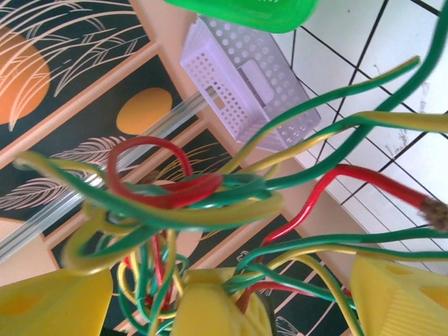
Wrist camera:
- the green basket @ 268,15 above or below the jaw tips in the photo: above
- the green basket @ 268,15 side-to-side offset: right by 3 centimetres
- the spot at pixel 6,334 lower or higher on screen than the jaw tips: lower
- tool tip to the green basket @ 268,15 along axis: 18 centimetres
